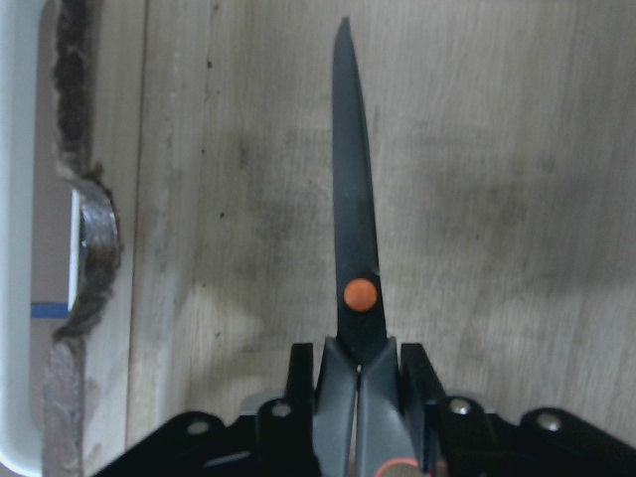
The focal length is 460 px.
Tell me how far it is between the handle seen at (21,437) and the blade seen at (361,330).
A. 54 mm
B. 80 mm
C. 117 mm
C
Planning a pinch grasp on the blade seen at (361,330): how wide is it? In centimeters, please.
1.2 cm
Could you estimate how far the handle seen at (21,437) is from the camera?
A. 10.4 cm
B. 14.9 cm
B
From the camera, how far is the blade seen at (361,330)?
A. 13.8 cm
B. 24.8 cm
A
